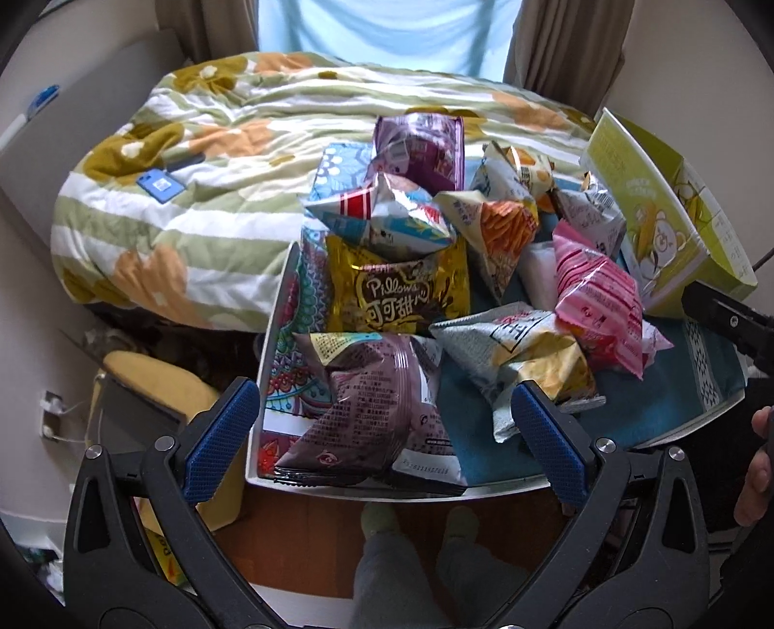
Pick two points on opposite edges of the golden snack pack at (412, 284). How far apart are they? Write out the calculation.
True size: about 10.9 cm
Endpoints: (332, 283), (469, 286)
Size in the image = sqrt((469 - 332)^2 + (286 - 283)^2) = 137 px
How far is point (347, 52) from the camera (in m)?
1.05
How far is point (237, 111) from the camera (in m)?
0.74
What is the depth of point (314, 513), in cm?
73.3
